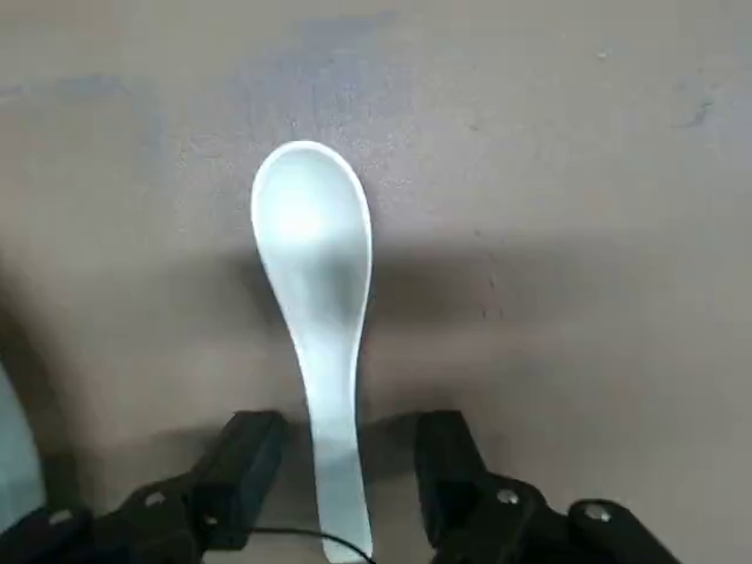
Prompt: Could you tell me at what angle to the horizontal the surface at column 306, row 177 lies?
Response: Approx. 1°

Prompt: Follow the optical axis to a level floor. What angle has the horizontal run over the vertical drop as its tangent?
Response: Approx. 7°

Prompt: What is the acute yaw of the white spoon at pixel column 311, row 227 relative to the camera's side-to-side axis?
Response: Approx. 90°

